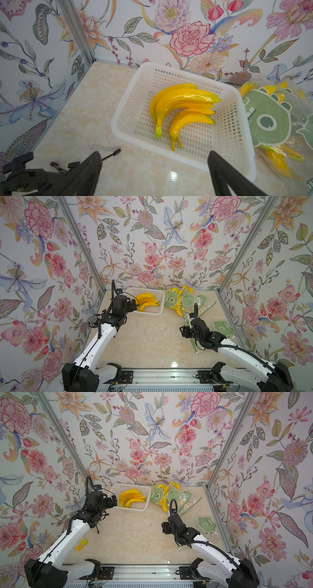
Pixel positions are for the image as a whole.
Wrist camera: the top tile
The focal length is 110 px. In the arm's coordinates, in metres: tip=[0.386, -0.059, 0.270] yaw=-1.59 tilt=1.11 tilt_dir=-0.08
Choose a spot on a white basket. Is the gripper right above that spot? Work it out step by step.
White basket: pixel (186, 159)
Spot straight below the gripper: (144, 174)
Gap right in the image: about 0.088 m
Gap up in the image: about 0.021 m
Image right, in the arm's axes = (cos(yaw), sin(yaw)) = (cos(-1.59), sin(-1.59)) = (-0.019, -1.000)
Image up, in the arm's axes = (-sin(yaw), cos(yaw)) = (1.000, -0.019)
Move = gap right * image right + gap up * image up = 0.088 * (-0.019, -1.000) + 0.021 * (1.000, -0.019) = (0.019, -0.088) m
Goal = tip + move = (0.386, -0.059) + (0.019, -0.088) = (0.405, -0.147) m
Length of the move = sqrt(0.019^2 + (-0.088)^2) = 0.090 m
Lined up (within 0.02 m)? 0.090 >= 0.02, so no
